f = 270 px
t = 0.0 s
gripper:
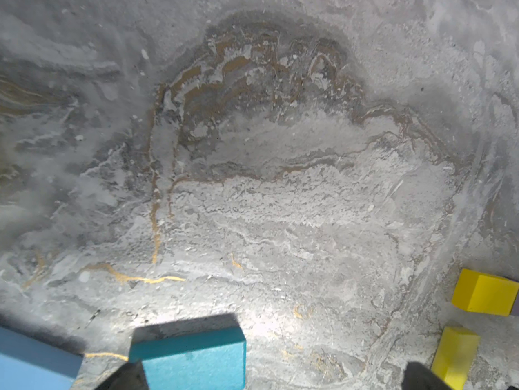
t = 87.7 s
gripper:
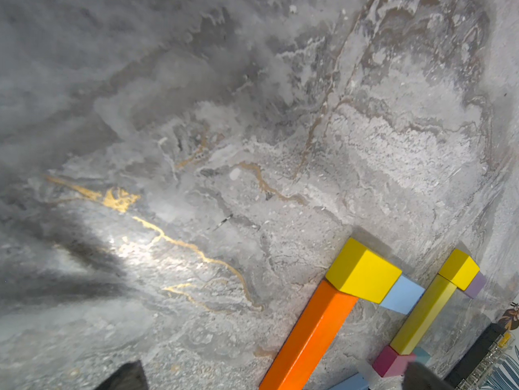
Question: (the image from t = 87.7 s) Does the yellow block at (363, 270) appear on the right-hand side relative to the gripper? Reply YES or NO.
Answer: YES

